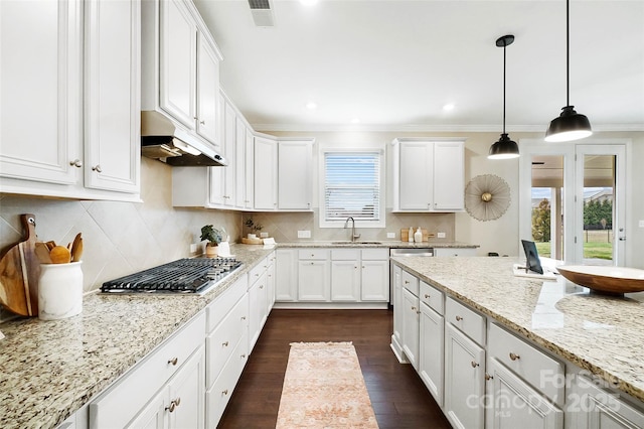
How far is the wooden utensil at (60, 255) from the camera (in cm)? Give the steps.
Edge pixels: (49, 254), (71, 254)
Actual span ≈ 8.0 cm
Apparent span = 71 - 49 = 22 px
Focal length ≈ 280 px
Depth = focal length × actual span / apparent span = 280 × 8.0 / 22 = 101.8 cm
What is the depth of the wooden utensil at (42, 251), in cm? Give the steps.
Edge pixels: (41, 241), (44, 264)
Actual span ≈ 8.4 cm
Apparent span = √((44 - 41)² + (264 - 241)²) = 23 px
Depth = focal length × actual span / apparent span = 280 × 8.4 / 23 = 102.3 cm
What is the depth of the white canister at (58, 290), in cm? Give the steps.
Edge pixels: (59, 264), (59, 319)
Actual span ≈ 20.0 cm
Apparent span = 319 - 264 = 55 px
Depth = focal length × actual span / apparent span = 280 × 20.0 / 55 = 101.8 cm
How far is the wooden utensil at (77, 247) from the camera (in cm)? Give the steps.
Edge pixels: (78, 232), (75, 262)
Actual span ≈ 11.7 cm
Apparent span = √((78 - 75)² + (262 - 232)²) = 30 px
Depth = focal length × actual span / apparent span = 280 × 11.7 / 30 = 109.2 cm
